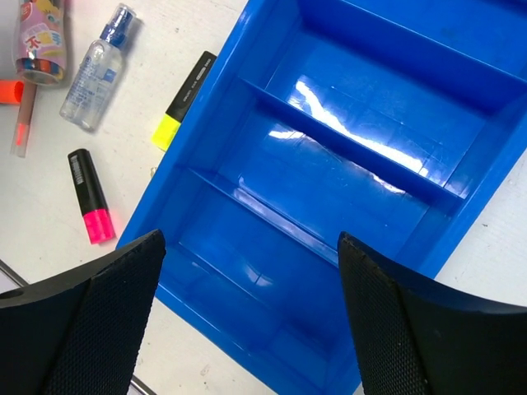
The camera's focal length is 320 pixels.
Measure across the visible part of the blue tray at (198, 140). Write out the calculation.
Actual size ≈ 19.7 cm
Edge pixels: (213, 66), (462, 238)
Size in the image = √((462 - 213)² + (238 - 66)²) = 303 px
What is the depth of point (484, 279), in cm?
25.7
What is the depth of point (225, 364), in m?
0.32
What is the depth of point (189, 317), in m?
0.24
